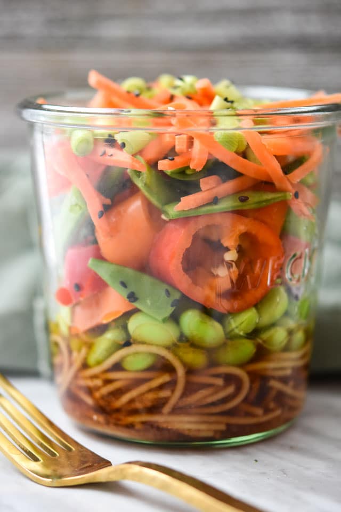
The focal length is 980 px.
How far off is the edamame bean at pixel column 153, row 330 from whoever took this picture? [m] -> 0.31
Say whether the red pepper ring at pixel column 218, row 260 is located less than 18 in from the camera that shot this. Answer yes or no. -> Yes
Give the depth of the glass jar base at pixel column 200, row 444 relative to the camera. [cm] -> 32
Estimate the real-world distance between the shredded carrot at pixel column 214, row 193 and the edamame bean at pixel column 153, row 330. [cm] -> 5
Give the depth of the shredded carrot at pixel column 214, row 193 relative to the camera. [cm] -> 30
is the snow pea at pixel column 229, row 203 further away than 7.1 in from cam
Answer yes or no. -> Yes
